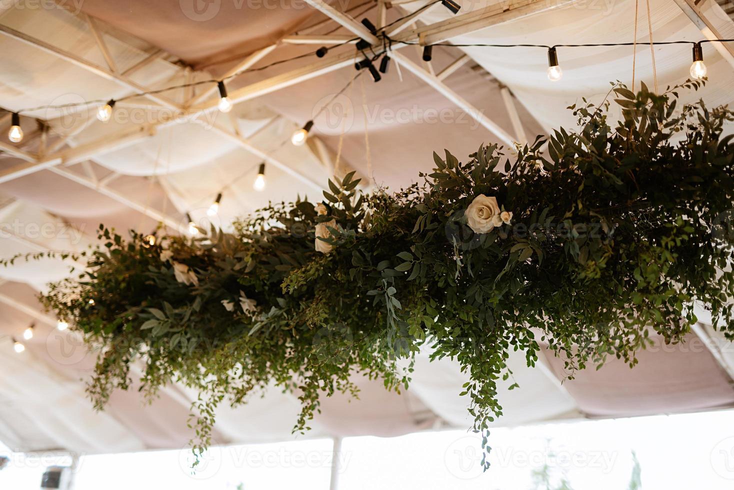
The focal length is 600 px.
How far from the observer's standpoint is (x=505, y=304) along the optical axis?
2141 mm

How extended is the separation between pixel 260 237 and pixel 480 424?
1360 millimetres

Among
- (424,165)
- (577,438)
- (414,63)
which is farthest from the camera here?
(577,438)

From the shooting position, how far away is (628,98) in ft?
6.17

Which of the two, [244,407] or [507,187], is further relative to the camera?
[244,407]

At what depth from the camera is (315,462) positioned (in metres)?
9.20

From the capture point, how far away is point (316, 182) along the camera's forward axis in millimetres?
6629

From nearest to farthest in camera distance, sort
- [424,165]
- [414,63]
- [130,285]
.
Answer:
[130,285], [414,63], [424,165]

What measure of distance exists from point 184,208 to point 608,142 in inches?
251

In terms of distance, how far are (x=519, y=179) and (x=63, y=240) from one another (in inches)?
360

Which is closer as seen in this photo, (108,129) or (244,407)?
(108,129)

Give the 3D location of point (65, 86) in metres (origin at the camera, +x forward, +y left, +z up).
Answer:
(5.25, 2.62, 1.38)

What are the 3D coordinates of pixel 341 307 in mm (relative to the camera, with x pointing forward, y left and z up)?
(2398, 101, -250)

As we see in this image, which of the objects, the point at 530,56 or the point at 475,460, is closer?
the point at 530,56

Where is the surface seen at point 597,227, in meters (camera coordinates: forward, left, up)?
(1.82, -0.70, 0.05)

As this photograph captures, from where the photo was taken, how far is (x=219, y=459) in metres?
10.6

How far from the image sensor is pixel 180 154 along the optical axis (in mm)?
6395

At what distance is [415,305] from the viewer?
7.00ft

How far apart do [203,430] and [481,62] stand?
10.7 feet

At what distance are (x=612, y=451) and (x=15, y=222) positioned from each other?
27.9 ft

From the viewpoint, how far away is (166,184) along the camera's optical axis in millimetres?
7430

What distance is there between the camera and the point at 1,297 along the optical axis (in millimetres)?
10875

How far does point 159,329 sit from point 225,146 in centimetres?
393
